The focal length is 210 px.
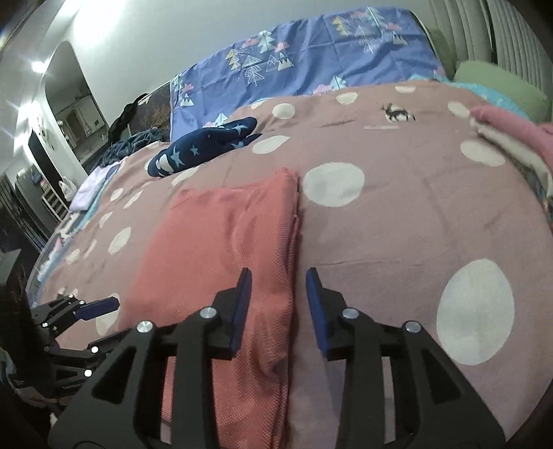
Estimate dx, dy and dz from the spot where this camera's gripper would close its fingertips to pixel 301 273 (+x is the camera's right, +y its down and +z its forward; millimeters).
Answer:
(18, 5, 29)

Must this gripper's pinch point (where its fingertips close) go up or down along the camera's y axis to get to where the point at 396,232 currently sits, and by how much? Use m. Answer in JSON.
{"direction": "up", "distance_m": 0.025}

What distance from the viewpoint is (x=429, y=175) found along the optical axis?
170 millimetres

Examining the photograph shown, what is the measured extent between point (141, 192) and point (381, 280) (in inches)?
22.14

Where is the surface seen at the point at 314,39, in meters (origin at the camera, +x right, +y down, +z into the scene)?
(0.182, -0.859, 0.735)

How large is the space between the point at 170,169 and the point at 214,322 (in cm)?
57.6

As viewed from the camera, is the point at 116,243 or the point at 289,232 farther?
the point at 116,243

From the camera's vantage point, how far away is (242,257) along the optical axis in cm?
18.2

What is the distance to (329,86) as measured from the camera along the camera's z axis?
79.7 centimetres

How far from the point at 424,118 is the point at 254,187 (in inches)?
17.08

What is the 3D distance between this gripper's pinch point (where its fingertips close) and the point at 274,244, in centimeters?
3.9

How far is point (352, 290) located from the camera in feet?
0.438

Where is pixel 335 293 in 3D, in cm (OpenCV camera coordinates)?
(2.8, 3.7, 9.6)

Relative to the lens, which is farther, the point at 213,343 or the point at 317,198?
the point at 317,198

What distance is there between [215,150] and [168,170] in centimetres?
22.1

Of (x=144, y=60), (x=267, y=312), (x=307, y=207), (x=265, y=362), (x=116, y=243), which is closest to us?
(x=265, y=362)

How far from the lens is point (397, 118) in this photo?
401 mm

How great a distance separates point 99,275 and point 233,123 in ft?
1.553

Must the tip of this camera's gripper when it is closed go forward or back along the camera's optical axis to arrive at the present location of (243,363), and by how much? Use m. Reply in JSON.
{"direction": "back", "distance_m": 0.019}

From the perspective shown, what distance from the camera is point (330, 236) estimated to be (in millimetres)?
172

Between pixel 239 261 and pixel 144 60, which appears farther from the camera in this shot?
pixel 144 60

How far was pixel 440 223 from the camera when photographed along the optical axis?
134 mm

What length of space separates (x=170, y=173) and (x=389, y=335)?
63.9 centimetres

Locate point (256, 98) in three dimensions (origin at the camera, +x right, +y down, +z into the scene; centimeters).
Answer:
(-9.9, -58.2, 91.3)

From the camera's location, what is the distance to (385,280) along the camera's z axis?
0.128 meters

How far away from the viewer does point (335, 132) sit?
0.307m

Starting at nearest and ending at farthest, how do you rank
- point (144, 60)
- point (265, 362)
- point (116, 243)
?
point (265, 362) < point (116, 243) < point (144, 60)
